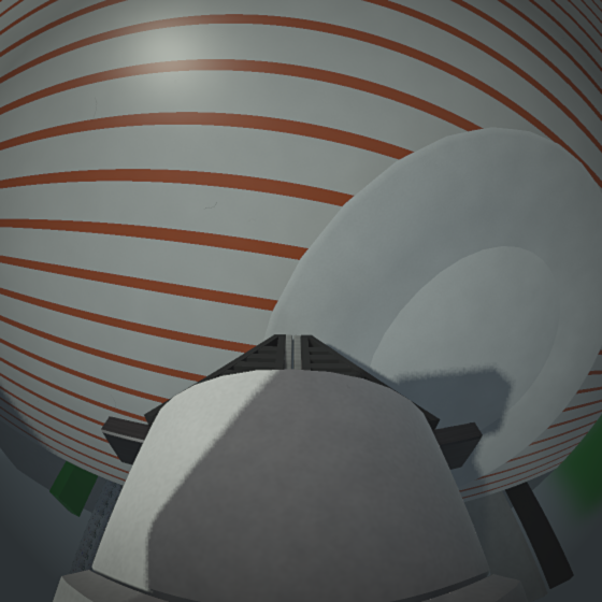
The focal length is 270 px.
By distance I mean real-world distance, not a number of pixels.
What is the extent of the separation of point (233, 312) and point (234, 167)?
2.58 inches

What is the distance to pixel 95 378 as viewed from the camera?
144 mm

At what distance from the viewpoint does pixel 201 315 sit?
126 millimetres

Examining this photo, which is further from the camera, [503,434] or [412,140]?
[503,434]

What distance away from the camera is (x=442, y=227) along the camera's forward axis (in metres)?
0.101

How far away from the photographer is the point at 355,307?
0.372 ft

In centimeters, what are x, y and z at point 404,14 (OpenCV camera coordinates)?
(4.8, -13.1, 6.8)

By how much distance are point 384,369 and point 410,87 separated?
13.8 centimetres

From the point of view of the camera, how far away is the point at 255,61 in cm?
8.0

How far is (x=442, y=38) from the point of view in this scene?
0.072 meters

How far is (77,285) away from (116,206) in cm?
5.4

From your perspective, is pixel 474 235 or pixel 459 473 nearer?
pixel 474 235

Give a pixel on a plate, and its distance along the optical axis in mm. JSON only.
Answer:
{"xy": [463, 285], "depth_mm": 119}

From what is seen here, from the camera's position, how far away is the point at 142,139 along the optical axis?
91mm

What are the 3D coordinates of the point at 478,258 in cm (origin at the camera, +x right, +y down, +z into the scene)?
(8.8, -2.1, 11.3)

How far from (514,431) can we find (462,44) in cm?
27.7

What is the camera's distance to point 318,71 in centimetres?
8.3

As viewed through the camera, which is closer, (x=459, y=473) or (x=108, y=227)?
(x=108, y=227)
